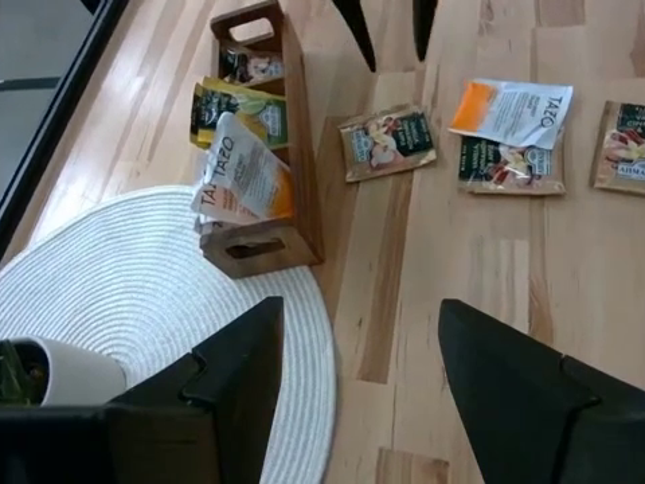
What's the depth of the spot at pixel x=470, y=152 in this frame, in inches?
It's about 13.6 in away.

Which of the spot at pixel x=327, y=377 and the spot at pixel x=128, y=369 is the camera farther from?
The spot at pixel x=128, y=369 is further.

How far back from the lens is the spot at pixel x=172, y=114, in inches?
18.5 in or so.

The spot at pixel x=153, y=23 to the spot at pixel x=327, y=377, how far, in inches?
It comes to 19.5 in.

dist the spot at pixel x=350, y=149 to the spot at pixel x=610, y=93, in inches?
8.3 in or so.

